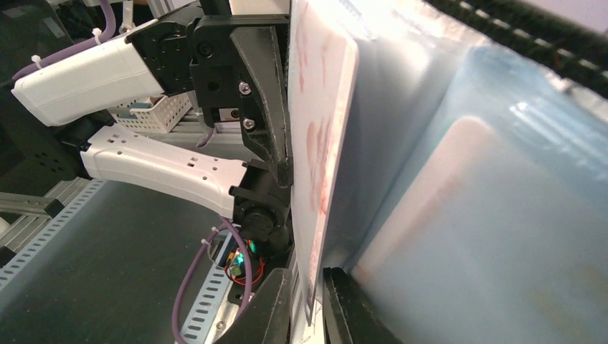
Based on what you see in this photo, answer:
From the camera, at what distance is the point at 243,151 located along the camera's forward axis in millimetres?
678

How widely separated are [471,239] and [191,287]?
45.8 centimetres

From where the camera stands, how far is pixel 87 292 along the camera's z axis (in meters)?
0.47

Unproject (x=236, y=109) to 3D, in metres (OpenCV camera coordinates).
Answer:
(-0.043, -0.041, 0.192)

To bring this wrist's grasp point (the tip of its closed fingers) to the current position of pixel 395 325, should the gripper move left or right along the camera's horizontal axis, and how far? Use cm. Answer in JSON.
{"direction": "right", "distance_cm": 2.5}

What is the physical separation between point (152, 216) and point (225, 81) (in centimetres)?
47.6

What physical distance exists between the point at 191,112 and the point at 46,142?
1.691 feet

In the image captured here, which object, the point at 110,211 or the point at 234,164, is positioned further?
the point at 110,211

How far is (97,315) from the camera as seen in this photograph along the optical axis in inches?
17.25

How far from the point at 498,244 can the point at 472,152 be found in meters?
0.02

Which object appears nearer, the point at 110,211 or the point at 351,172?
the point at 351,172

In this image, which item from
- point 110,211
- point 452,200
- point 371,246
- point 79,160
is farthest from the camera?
point 110,211

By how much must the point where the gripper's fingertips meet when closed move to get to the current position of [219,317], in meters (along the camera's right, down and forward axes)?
(-0.117, 0.157, 0.315)

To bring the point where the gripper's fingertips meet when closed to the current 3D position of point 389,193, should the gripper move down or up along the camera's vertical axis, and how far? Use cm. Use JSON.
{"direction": "up", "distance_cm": 2.9}

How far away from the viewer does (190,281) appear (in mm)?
458

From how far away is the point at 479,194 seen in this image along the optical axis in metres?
0.06

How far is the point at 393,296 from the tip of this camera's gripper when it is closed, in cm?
2.5

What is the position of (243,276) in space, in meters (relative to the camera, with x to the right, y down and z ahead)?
(-0.088, 0.145, 0.436)

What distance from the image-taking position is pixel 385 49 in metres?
0.06

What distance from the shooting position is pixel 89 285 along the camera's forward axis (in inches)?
18.82

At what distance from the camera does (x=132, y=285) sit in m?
0.47

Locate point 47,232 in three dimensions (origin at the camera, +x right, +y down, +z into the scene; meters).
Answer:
(-0.489, 0.110, 0.578)

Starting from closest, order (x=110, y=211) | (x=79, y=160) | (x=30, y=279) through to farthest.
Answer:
(x=79, y=160), (x=30, y=279), (x=110, y=211)

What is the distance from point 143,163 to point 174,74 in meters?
0.15

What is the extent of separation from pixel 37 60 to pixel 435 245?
1.394 ft

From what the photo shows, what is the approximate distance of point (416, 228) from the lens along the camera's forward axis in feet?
0.25

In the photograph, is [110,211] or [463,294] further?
[110,211]
